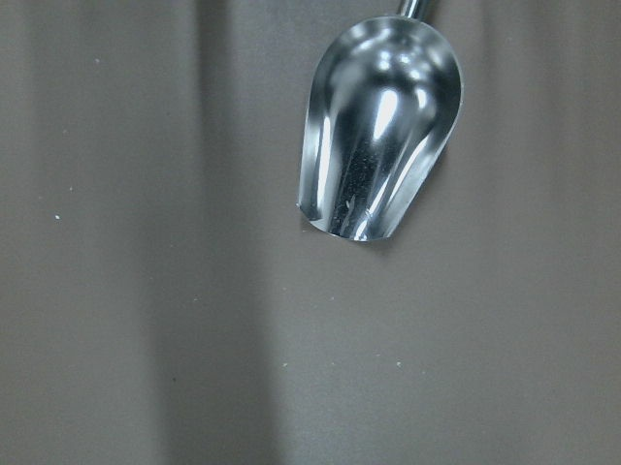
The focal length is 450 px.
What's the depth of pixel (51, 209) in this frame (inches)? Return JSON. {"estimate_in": 13.0}
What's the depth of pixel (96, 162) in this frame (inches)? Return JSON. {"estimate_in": 12.9}
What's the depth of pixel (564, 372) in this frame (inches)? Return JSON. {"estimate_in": 12.8}
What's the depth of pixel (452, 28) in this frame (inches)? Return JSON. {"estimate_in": 12.6}
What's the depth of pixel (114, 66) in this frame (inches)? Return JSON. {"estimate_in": 12.8}
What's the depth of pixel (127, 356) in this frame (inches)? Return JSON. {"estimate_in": 13.0}
